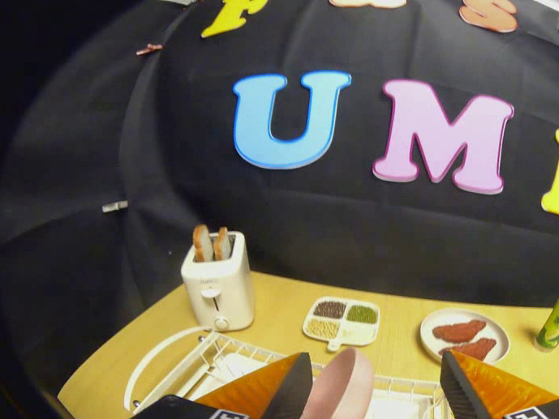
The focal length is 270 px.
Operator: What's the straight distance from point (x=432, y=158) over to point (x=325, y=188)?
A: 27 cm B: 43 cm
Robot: A: 27 cm
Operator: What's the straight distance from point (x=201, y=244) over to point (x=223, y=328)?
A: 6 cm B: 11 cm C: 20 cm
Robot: C: 20 cm
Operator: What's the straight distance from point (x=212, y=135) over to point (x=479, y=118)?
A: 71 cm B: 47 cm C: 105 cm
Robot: A: 71 cm
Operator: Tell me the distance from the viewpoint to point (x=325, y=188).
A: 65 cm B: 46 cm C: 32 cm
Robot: A: 65 cm
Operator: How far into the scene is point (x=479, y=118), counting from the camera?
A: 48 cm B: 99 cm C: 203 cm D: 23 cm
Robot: A: 48 cm
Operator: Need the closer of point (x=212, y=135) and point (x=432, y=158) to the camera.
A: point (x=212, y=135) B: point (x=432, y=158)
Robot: B: point (x=432, y=158)
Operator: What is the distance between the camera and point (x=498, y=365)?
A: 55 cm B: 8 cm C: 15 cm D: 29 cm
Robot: D: 29 cm
